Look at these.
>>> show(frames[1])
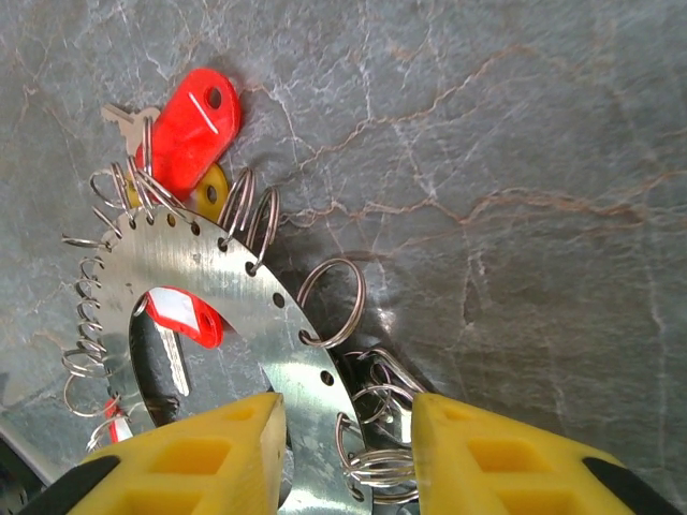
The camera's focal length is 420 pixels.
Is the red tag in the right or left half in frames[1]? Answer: left
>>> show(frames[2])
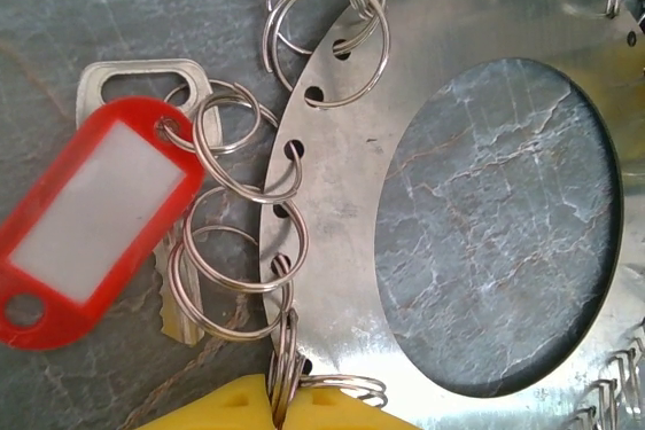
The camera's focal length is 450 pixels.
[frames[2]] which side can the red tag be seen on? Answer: left
